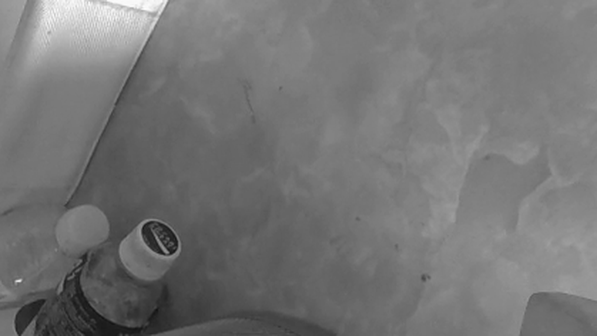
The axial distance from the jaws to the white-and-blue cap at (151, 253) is 18.2 cm.
